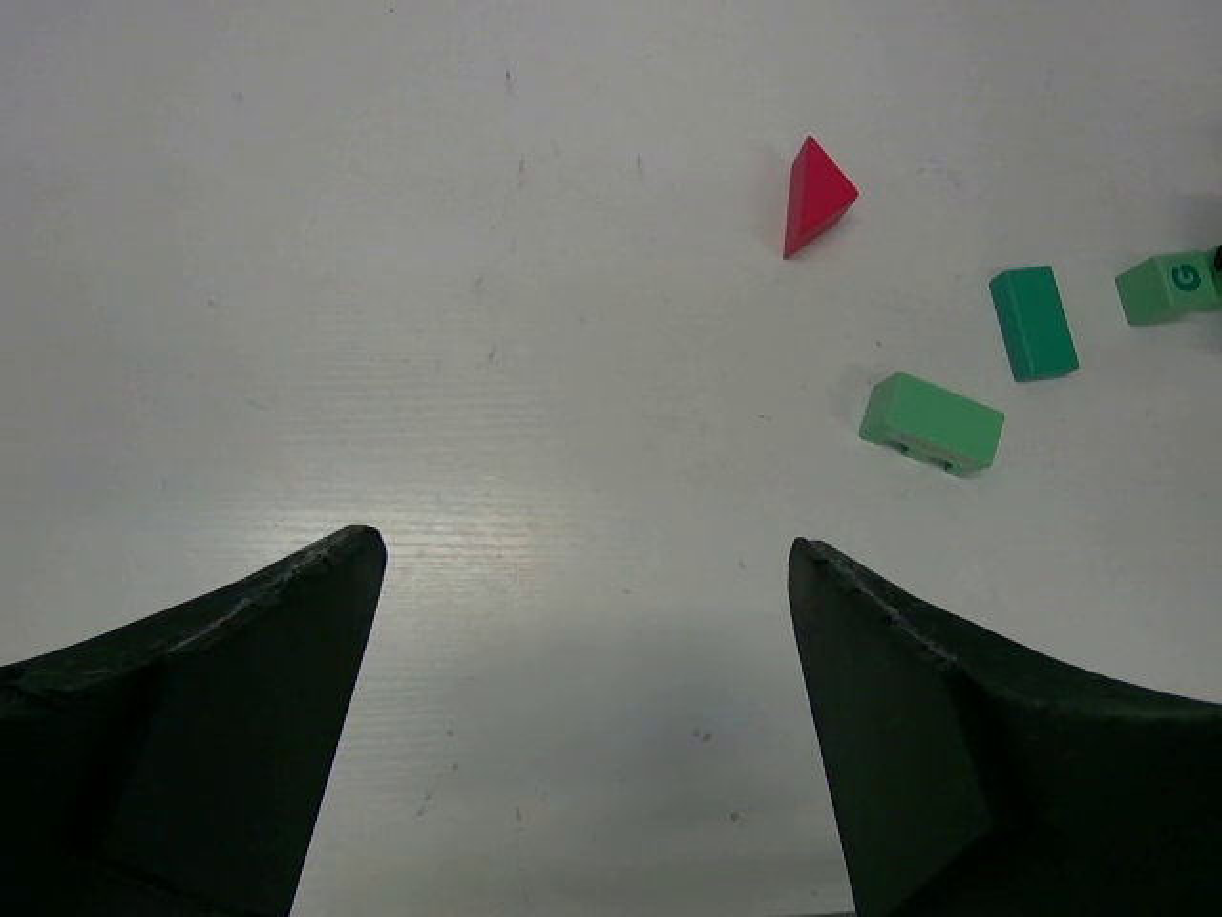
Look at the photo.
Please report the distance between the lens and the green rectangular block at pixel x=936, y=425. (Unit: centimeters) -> The depth is 36.4 cm.
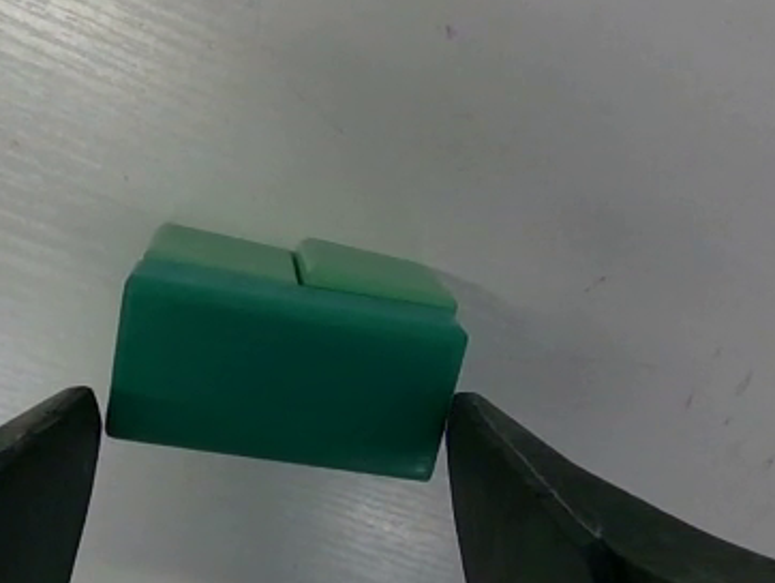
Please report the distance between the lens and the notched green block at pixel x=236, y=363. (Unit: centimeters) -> The depth is 14.0 cm.
